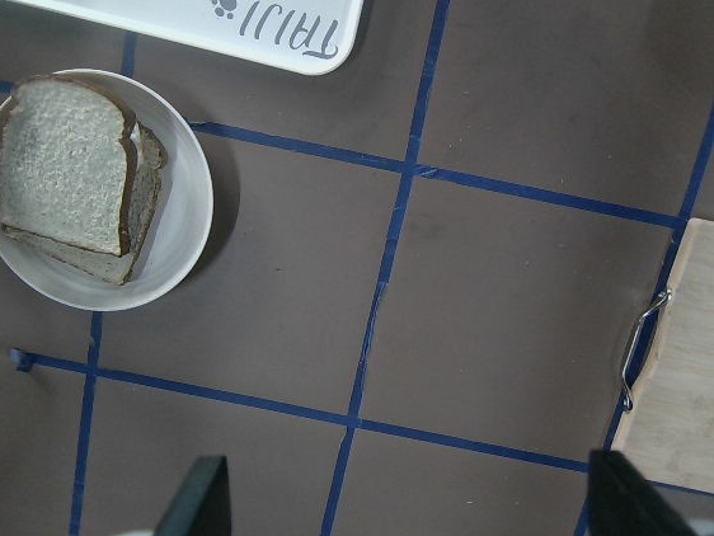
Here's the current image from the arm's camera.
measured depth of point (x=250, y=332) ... 21.0 in
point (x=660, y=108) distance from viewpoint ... 18.6 in
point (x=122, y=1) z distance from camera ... 18.5 in
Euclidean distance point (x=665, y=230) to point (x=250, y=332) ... 14.5 in
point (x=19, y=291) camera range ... 21.0 in
